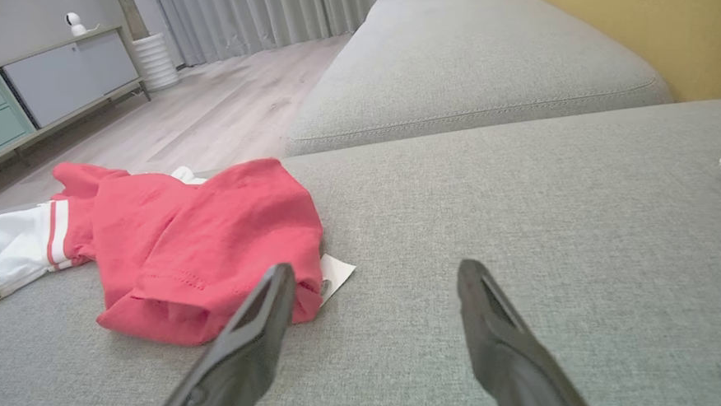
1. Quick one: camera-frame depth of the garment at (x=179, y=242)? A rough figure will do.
I'd say 22 cm.
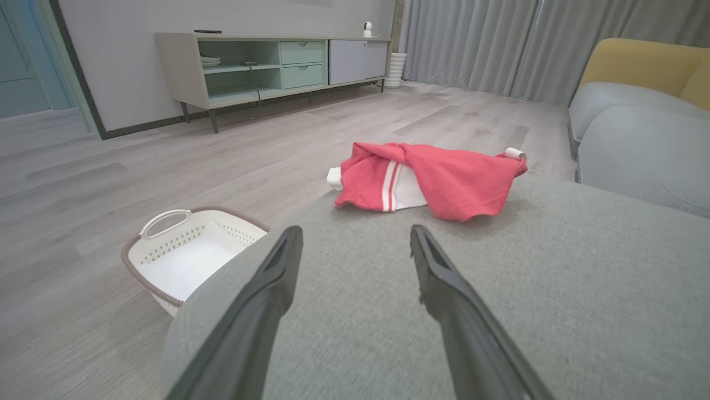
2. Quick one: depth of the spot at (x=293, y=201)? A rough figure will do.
I'd say 103 cm.
